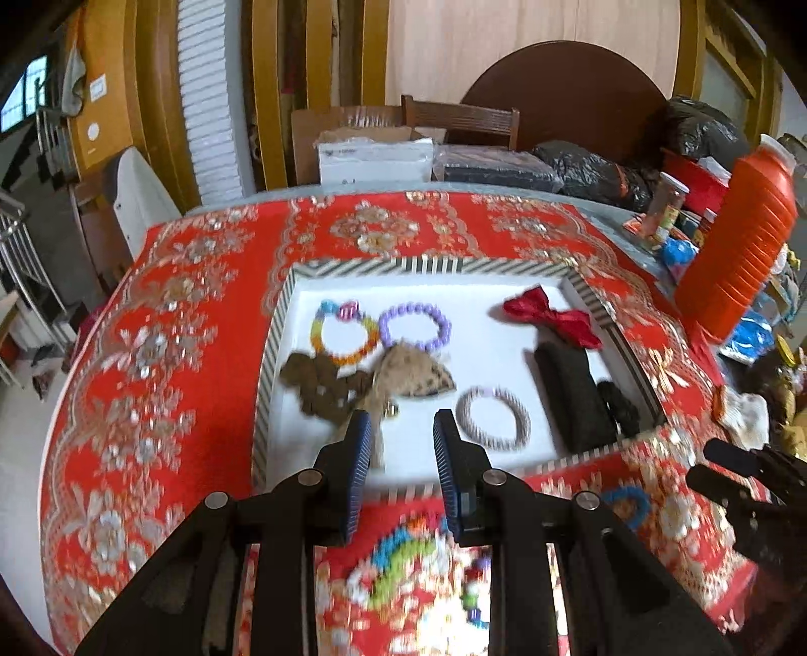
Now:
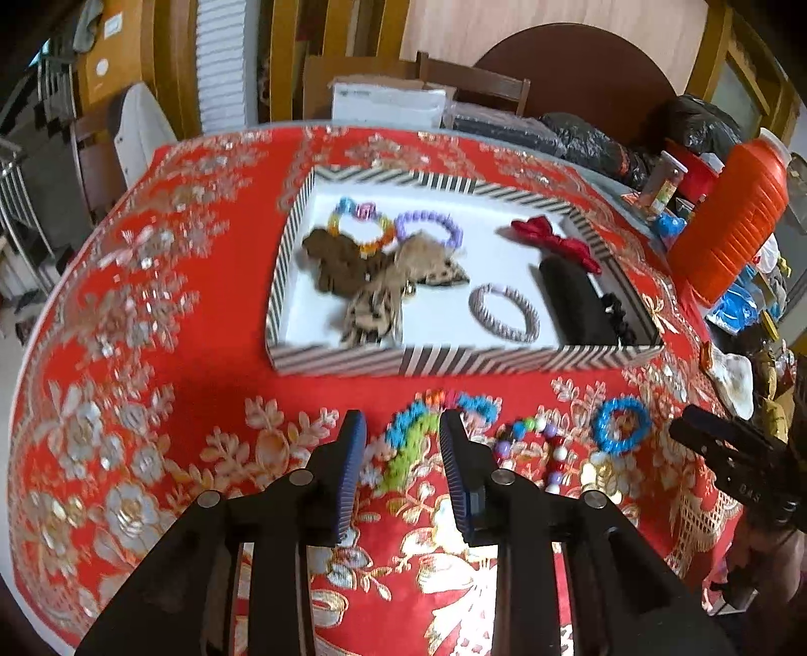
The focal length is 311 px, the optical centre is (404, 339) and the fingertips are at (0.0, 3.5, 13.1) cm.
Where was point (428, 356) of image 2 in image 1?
[406, 489]
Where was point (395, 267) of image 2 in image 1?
[374, 393]
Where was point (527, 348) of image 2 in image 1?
[514, 462]
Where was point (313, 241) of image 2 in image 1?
[290, 371]
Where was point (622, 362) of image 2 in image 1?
[622, 444]
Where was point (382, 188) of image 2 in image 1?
[366, 279]
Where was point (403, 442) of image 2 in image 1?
[388, 566]
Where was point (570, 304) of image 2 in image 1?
[564, 400]
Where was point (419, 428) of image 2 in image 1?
[401, 555]
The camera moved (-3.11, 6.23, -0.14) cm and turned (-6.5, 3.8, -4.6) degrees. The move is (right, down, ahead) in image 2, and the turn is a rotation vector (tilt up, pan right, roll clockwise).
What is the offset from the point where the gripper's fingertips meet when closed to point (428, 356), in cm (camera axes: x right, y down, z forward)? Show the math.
Match in image 1: (406, 489)
Lens distortion: too large to triangulate
Estimated depth ≈ 17.6 cm
Right of the camera = (x - centre x) * depth / focal length = (428 - 404) * 17.6 / 311 = 1.4 cm
Down from the camera = (y - centre y) * depth / focal length = (356 - 339) * 17.6 / 311 = 1.0 cm
Offset = (right, down, depth) - fingertips = (1.4, 1.0, 17.6) - (0.0, 3.5, 13.1) = (1.4, -2.5, 4.5) cm
Would the fingertips close on that exact spot? no
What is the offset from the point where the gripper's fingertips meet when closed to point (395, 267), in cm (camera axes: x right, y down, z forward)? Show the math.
Match in image 1: (374, 393)
Lens distortion: small
Corrected for the turn = (374, 393) rotated by (6.5, -3.8, 4.6) degrees = (351, 354)
Parallax in y = 354 - 267 = 87 px
Pixels from centre = 354 - 339 = 15 px
Depth = (focal length * move down - pixels from centre * move ahead) / parallax = (311 * 6.23 - 15 * (-0.14)) / 87 = (1937.53 - (-2.1)) / 87 = 1939.63 / 87 = 22.3 cm
Right of the camera = (x - centre x) * depth / focal length = (395 - 404) * 22.3 / 311 = -0.6 cm
Down from the camera = (y - centre y) * depth / focal length = (267 - 339) * 22.3 / 311 = -5.2 cm
Offset = (right, down, depth) - fingertips = (-0.6, -5.2, 22.3) - (0.0, 3.5, 13.1) = (-0.6, -8.7, 9.2) cm
Would the fingertips close on that exact spot? no
